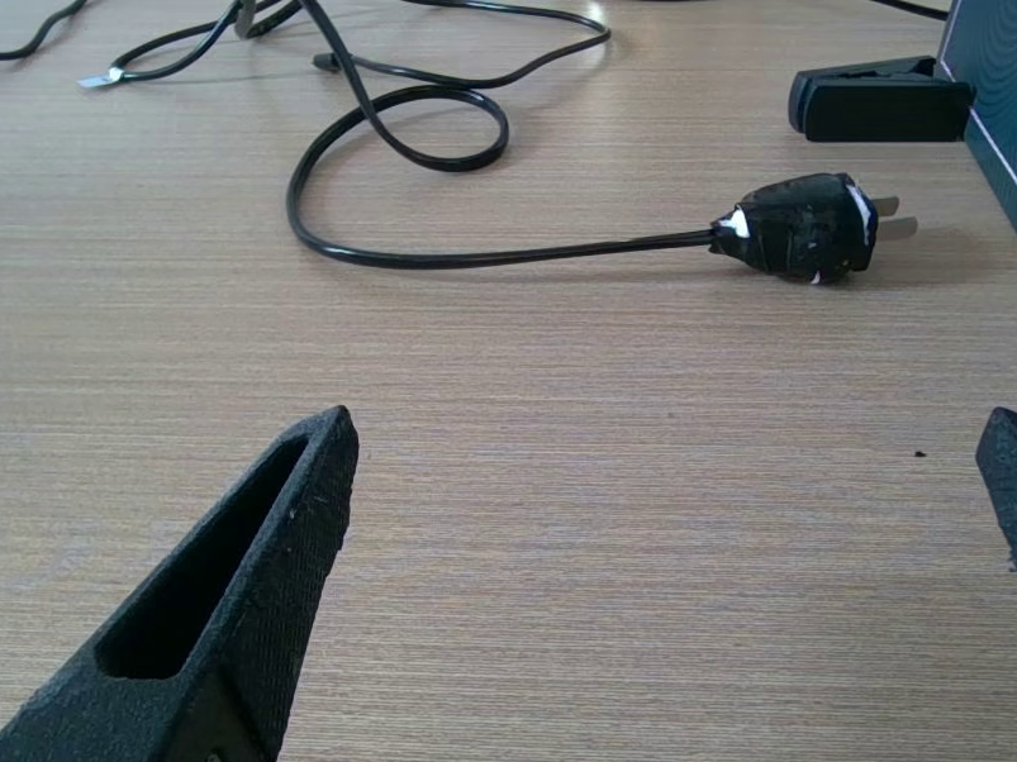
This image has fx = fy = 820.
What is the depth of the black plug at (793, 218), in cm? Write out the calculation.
True size ≈ 3.8 cm
Edge pixels: (743, 198), (871, 250)
Size in the image = √((871 − 743)² + (250 − 198)²) = 138 px
Distance from the camera = focal length × true size / size in the image = 820 × 3.8 / 138 = 22.6 cm
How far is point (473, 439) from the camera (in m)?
0.199
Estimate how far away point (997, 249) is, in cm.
24.4
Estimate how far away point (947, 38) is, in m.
0.308
